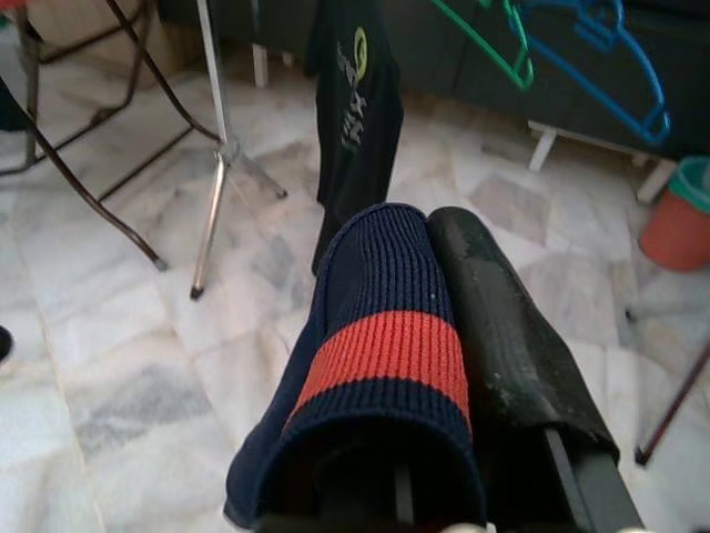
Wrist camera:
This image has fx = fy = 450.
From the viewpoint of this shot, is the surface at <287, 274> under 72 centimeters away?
No
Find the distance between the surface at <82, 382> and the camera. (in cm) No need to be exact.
97 centimeters
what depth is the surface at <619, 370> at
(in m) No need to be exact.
1.11 meters
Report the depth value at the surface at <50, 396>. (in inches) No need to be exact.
37 inches
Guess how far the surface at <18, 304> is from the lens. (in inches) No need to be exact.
42 inches
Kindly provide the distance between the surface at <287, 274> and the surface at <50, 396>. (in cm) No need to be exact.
59 centimeters
